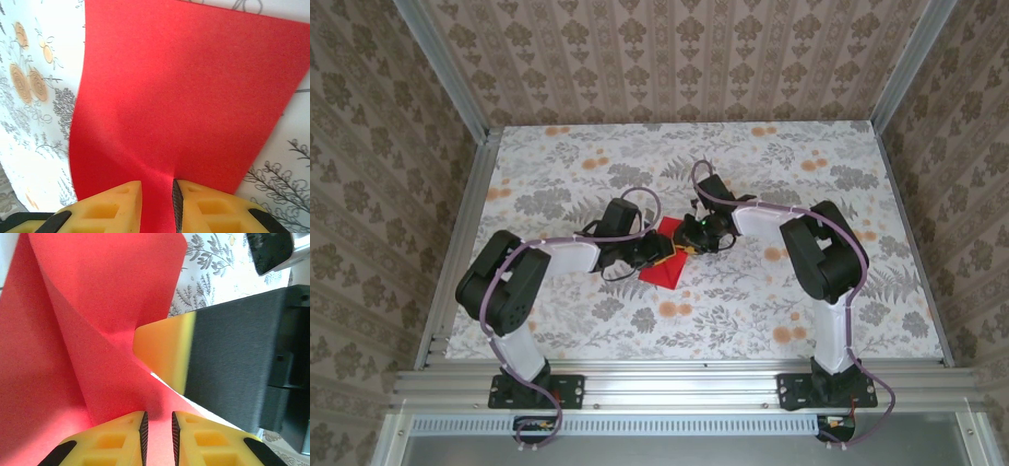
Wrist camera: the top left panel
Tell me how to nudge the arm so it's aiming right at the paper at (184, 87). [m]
0.009 m to the right / 0.051 m up

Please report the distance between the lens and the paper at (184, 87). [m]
0.073 m

